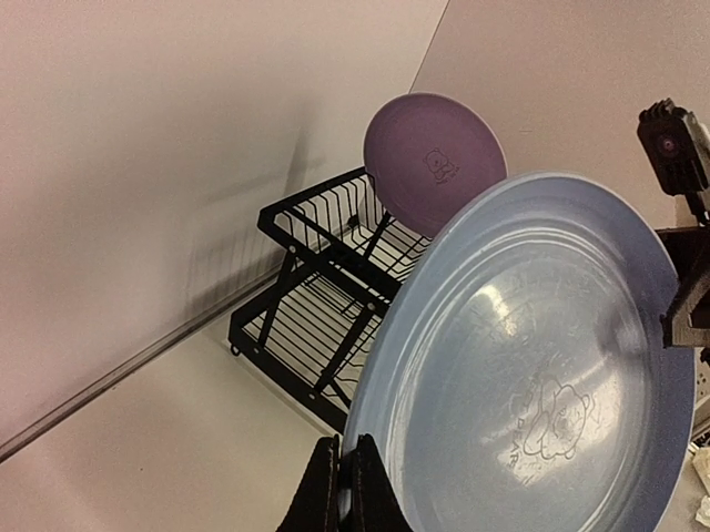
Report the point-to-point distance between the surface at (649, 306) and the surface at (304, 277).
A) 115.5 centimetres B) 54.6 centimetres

B

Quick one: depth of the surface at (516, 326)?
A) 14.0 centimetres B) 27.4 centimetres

A

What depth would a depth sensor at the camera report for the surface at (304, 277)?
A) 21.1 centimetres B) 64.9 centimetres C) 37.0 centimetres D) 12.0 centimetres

B

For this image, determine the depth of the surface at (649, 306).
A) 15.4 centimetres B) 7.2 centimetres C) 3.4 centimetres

A

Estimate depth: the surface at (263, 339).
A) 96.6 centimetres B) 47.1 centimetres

B

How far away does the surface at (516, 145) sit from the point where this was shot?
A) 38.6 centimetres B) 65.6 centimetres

B

